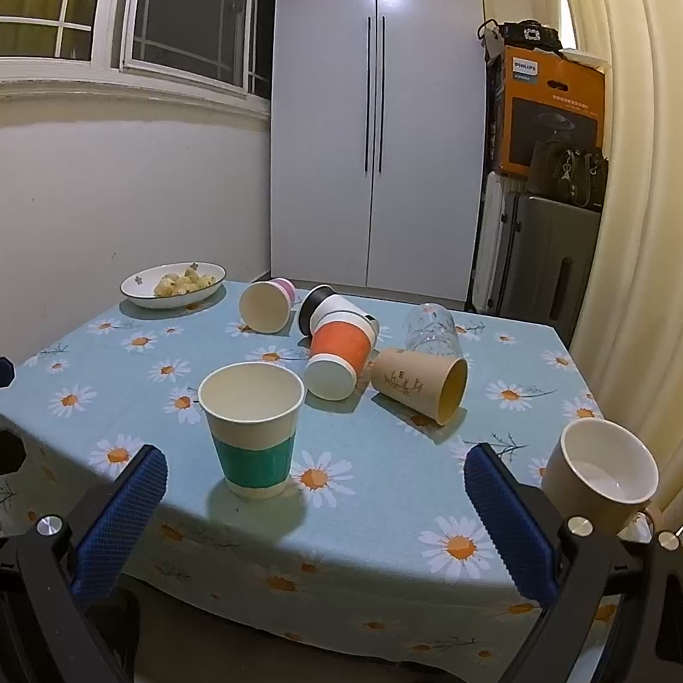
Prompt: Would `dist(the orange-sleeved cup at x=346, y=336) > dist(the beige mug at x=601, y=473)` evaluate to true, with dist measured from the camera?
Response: Yes

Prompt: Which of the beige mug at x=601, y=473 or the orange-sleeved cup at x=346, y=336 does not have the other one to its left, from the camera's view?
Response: The orange-sleeved cup

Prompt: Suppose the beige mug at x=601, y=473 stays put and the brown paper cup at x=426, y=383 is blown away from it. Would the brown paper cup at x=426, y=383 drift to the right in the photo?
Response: No

